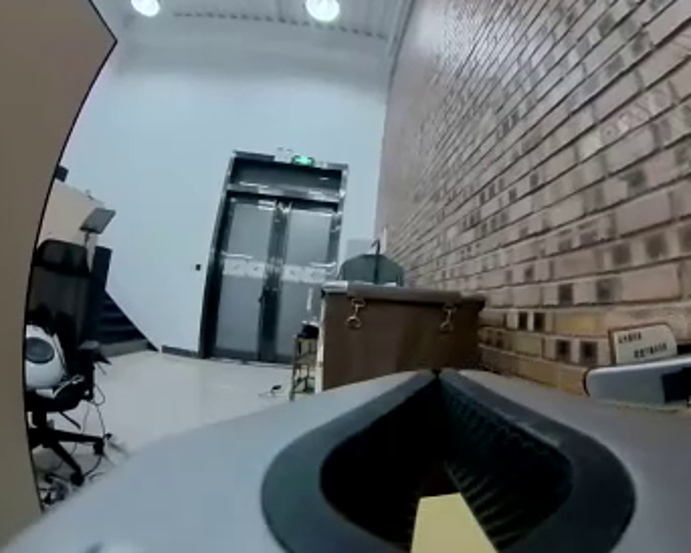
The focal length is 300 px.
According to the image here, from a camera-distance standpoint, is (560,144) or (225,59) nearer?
(560,144)

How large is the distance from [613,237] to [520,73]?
2.141 ft

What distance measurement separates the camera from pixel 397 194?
284.4 cm

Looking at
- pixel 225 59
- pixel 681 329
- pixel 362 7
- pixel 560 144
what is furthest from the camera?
pixel 225 59

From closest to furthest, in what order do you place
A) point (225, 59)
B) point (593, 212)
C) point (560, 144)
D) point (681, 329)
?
1. point (681, 329)
2. point (593, 212)
3. point (560, 144)
4. point (225, 59)

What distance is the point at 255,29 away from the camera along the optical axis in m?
4.834

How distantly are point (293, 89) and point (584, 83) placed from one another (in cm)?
534.6

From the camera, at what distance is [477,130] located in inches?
40.50

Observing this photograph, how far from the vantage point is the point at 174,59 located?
4.704 meters

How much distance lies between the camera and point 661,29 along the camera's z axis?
0.739 ft

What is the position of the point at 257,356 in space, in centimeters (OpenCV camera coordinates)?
(-128.1, 115.1, 454.1)

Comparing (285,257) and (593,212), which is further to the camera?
(285,257)

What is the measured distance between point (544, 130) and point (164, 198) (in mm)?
5211

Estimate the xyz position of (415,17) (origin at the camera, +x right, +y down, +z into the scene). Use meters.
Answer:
(0.697, -3.283, 2.982)

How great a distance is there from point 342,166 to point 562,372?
15.291 ft

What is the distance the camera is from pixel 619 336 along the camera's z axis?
17.3 cm

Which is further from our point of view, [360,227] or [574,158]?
[360,227]

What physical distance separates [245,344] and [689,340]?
4776 millimetres

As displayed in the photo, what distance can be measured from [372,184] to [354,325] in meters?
4.316

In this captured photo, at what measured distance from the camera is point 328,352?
2.423 feet

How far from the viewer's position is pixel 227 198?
15.369 ft

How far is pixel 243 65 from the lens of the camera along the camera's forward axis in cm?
476.5

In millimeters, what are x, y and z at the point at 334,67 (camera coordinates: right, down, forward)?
(-381, -3726, 4843)
